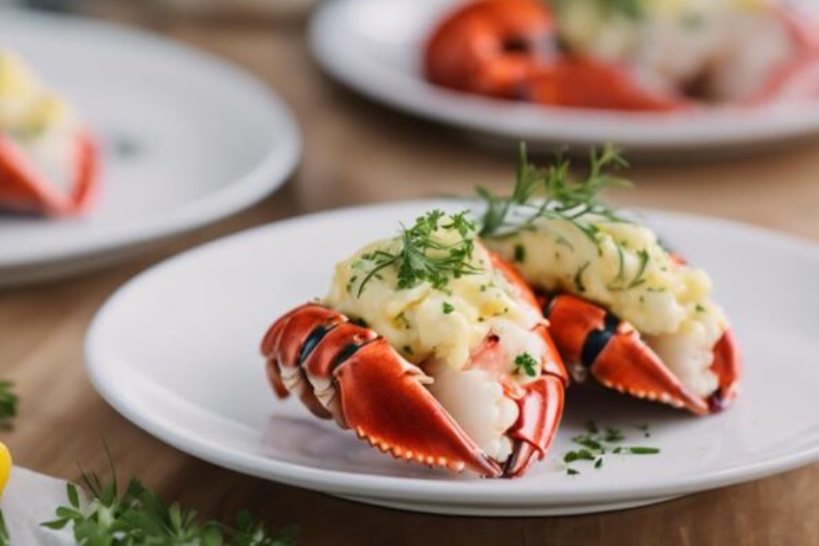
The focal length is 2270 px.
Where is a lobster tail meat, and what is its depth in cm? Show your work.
Position in the image: (427, 362)
Edge pixels: (275, 323), (563, 398)
Apparent size = √((563 - 275)² + (398 - 323)²) = 298 px
Actual size ≈ 9.2 cm
Distance = focal length × actual size / apparent size = 2270 × 9.2 / 298 = 70.1 cm
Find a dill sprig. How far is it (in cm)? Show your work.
Position in the image: (555, 196)
Edge pixels: (482, 215), (625, 179)
Apparent size = √((625 - 482)² + (215 - 179)²) = 147 px
Actual size ≈ 5.0 cm
Distance = focal length × actual size / apparent size = 2270 × 5.0 / 147 = 77.2 cm
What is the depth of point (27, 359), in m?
0.853
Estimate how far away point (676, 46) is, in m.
1.168
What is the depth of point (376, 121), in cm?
114.0
